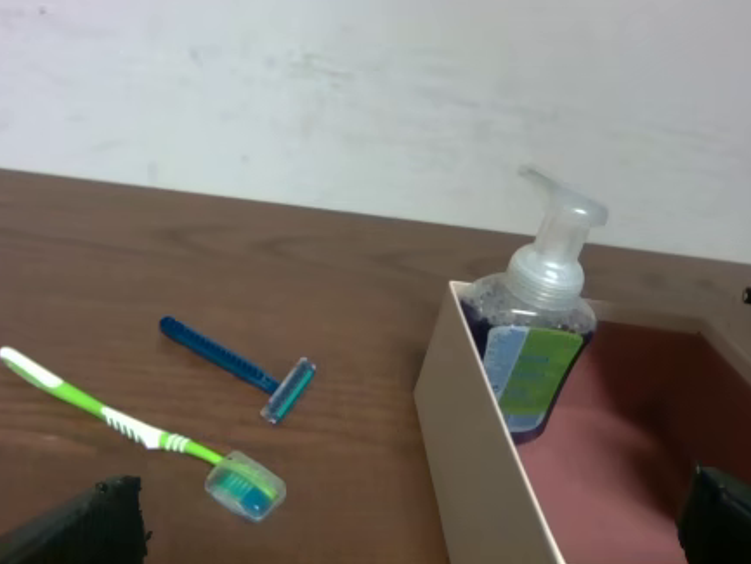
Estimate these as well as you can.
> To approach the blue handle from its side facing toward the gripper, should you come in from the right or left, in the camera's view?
right
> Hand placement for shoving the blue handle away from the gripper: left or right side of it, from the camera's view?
right
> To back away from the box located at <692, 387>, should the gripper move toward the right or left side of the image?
left
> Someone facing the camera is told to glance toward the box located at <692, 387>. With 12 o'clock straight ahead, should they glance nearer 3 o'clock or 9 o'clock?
9 o'clock
